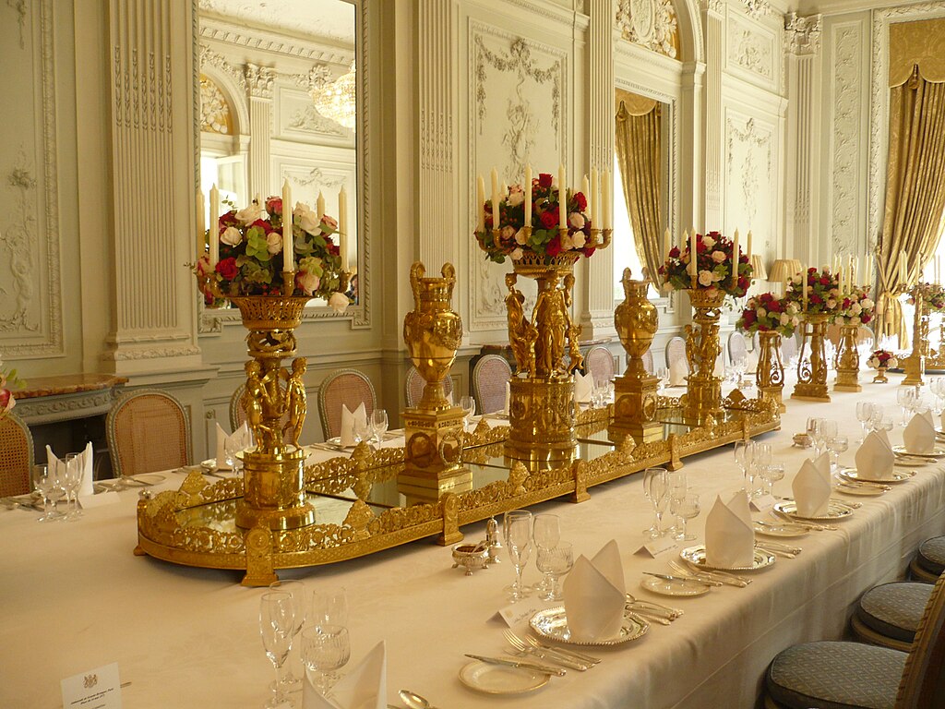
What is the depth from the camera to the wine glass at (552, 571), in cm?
174.6
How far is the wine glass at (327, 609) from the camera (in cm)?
137.0
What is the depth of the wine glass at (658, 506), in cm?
219.3
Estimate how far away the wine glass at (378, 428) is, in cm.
324.0
